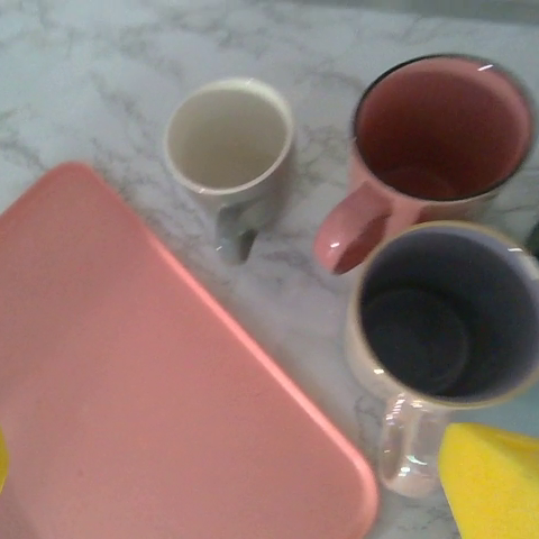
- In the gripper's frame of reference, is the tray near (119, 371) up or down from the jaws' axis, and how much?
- Down: 141 mm
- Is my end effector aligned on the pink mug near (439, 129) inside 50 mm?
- No
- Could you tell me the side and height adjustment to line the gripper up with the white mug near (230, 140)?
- Right: 4 mm, up: 27 mm
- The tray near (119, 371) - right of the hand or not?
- No
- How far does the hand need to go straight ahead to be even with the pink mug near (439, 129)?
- 203 mm
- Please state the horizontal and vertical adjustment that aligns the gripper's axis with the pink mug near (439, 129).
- Right: 127 mm, up: 41 mm
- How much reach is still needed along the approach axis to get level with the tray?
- 211 mm
